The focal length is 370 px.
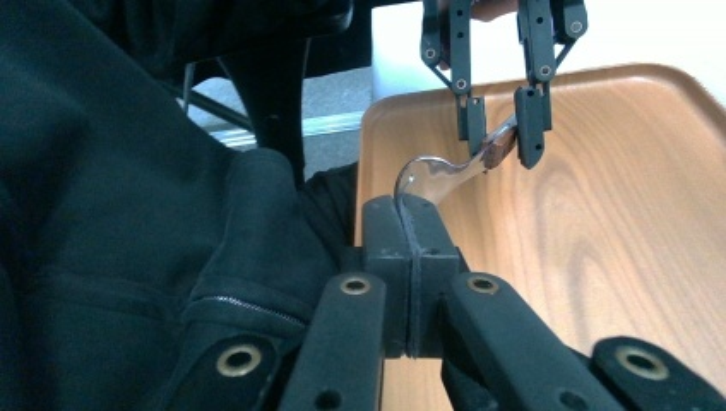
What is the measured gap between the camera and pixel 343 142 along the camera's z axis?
1509 mm

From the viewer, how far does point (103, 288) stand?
19.6cm

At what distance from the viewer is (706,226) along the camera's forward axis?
223 mm

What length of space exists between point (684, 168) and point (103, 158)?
377 mm

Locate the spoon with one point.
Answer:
[444, 175]

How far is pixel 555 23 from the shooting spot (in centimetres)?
18.4

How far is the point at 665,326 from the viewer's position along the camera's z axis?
0.194 metres

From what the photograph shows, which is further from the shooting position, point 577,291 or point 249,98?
point 249,98

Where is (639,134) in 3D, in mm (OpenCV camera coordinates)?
(208, -53, 277)

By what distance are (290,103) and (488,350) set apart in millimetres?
461

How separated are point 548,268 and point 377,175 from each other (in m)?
0.141

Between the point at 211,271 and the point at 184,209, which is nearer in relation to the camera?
the point at 211,271

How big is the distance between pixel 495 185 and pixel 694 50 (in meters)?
0.237

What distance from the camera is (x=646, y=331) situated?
19.4 cm

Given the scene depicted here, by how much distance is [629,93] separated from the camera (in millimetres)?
306

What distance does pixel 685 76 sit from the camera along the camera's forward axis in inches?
11.48

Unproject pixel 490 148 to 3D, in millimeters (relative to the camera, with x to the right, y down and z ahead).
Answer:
(64, -28, 186)

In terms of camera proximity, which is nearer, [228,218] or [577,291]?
[577,291]
